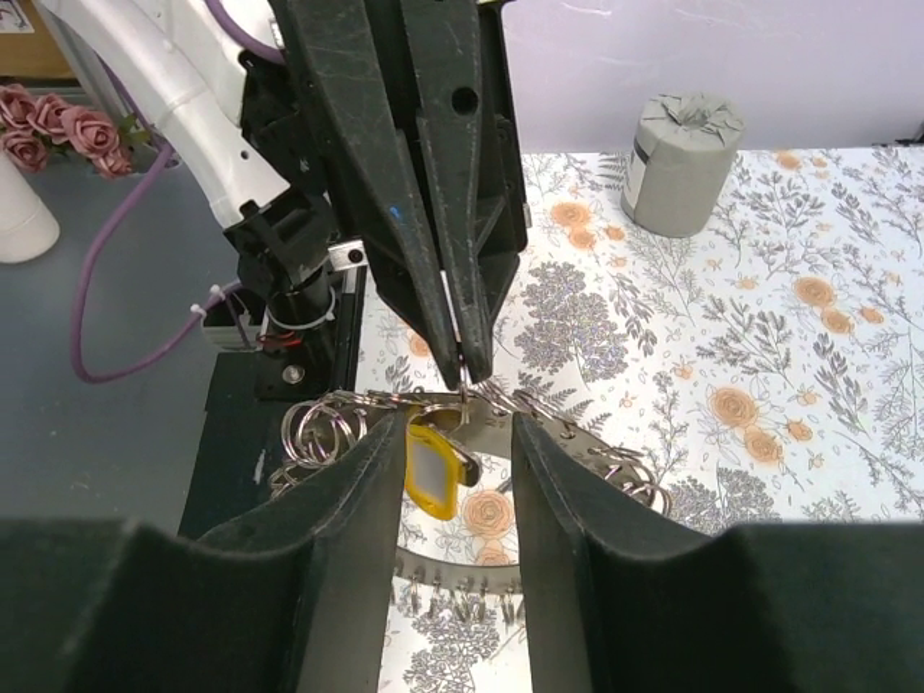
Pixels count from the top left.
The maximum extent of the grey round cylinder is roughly 14.6 centimeters.
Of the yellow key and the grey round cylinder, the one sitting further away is the grey round cylinder.
